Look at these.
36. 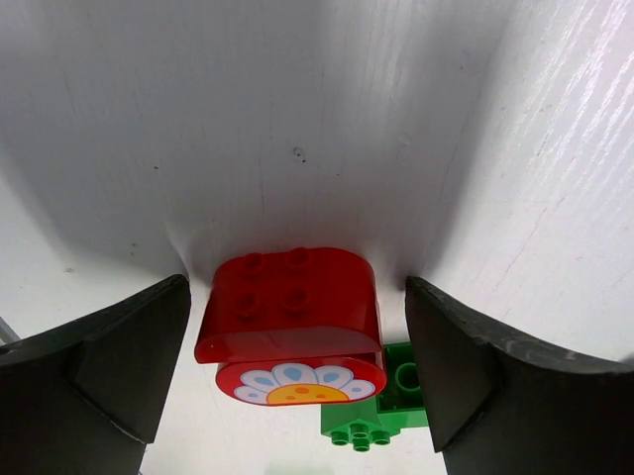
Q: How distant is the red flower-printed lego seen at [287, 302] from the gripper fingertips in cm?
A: 3.2 cm
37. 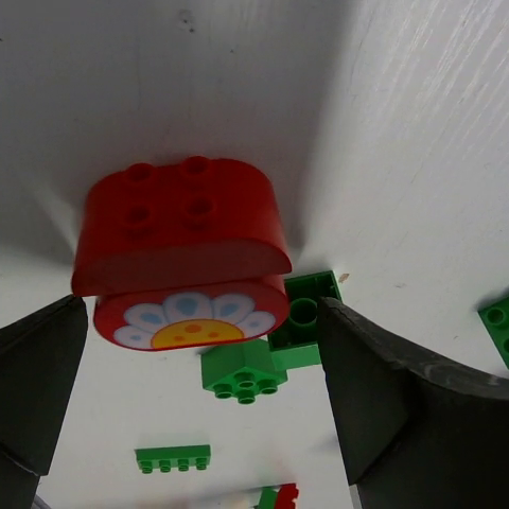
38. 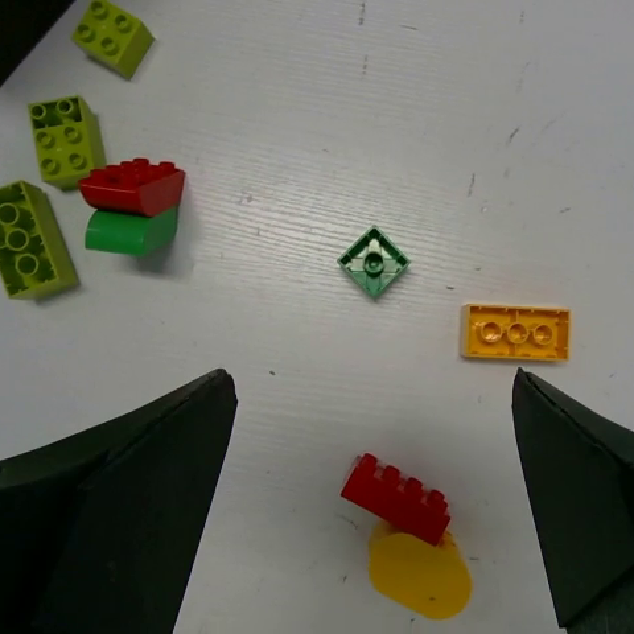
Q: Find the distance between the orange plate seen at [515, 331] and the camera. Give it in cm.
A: 33.1 cm
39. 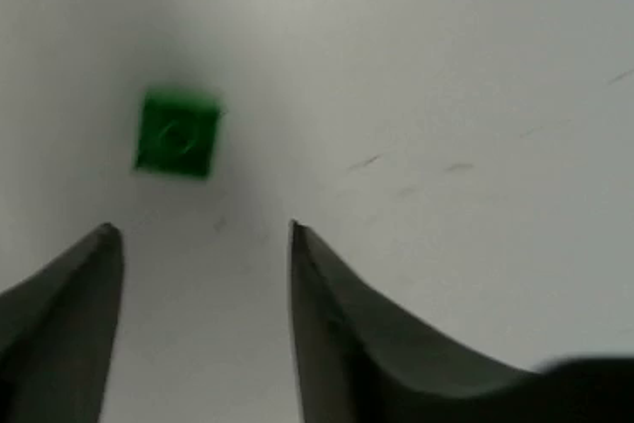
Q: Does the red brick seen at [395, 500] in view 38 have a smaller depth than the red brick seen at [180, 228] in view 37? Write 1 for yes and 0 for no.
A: 0
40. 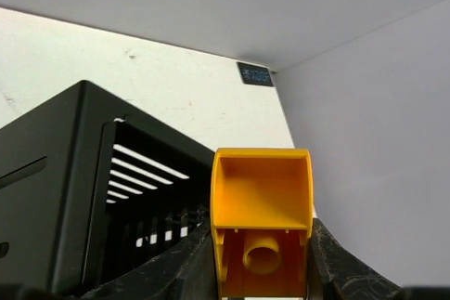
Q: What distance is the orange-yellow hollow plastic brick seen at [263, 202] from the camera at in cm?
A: 12.5 cm
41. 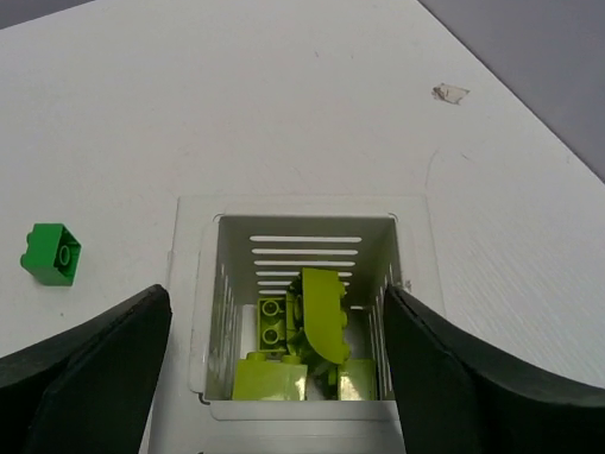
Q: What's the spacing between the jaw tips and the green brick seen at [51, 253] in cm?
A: 20.7 cm
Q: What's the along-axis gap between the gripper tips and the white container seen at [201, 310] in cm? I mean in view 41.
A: 1.0 cm
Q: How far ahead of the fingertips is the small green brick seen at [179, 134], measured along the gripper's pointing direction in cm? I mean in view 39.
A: 9.7 cm
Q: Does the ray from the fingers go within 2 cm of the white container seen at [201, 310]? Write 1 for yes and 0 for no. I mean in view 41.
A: 0
